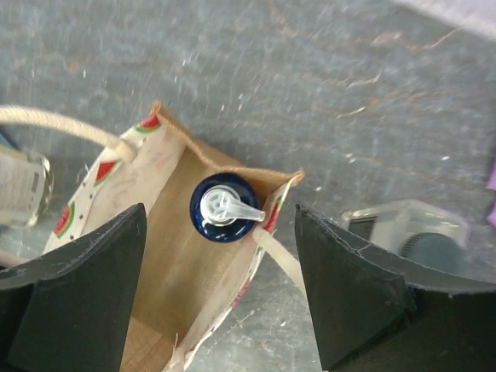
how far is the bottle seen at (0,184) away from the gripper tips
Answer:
27.2 centimeters
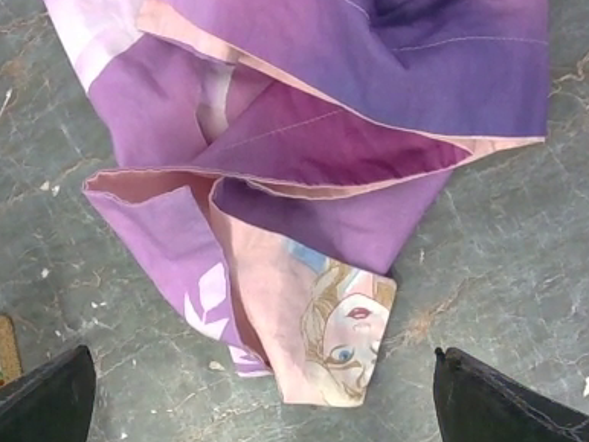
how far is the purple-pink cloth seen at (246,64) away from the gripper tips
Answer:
20.7 centimeters
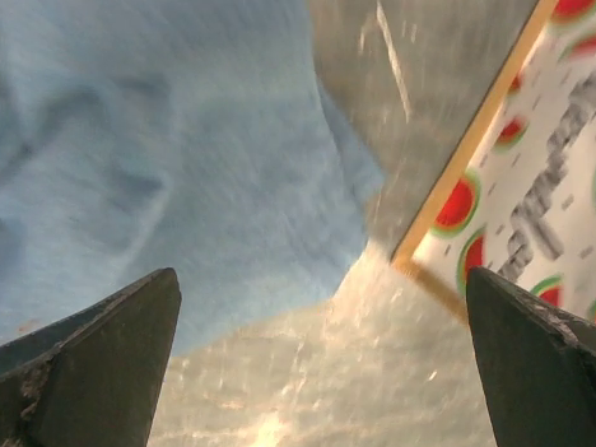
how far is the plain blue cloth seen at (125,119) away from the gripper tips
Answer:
12.3 centimeters
